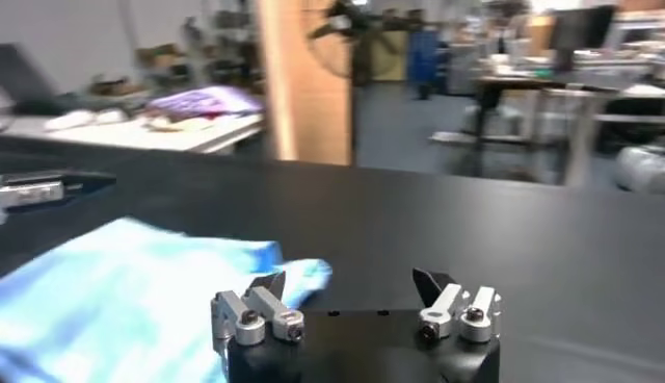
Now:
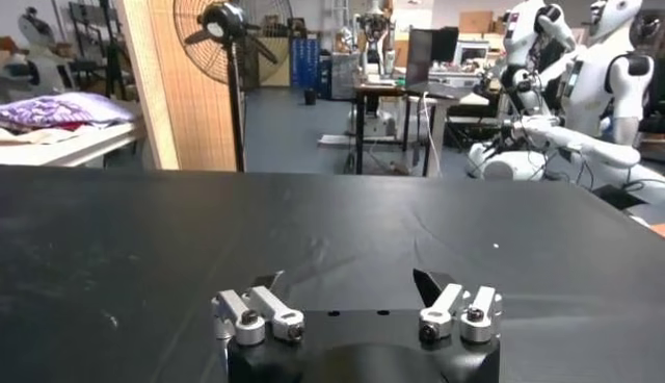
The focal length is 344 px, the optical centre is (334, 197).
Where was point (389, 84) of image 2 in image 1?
[522, 76]
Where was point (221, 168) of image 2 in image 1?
[335, 161]
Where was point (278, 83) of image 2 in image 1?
[391, 78]
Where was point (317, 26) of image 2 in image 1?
[436, 17]
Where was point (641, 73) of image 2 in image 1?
out of view
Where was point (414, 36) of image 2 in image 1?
[562, 19]
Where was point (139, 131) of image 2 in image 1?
[265, 122]
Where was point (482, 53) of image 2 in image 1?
[649, 34]
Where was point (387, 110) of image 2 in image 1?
[511, 106]
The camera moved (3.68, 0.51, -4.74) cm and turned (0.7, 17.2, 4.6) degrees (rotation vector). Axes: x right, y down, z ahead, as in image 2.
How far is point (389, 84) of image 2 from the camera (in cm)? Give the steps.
Same point in image 1: (522, 76)
Lens distortion: small
Without the rotation = (522, 76) rotated by (-0.7, -17.2, -4.6) degrees = (395, 83)
Shift in x = 395 - 389 = 6 px, too small to triangulate
Depth ≈ 217.4 cm
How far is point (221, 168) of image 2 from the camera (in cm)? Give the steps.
Same point in image 1: (335, 161)
Lens distortion: small
Without the rotation = (335, 161) rotated by (-0.7, -17.2, -4.6) degrees = (226, 168)
Shift in x = 226 - 221 = 5 px, too small to triangulate
Depth ≈ 202.6 cm
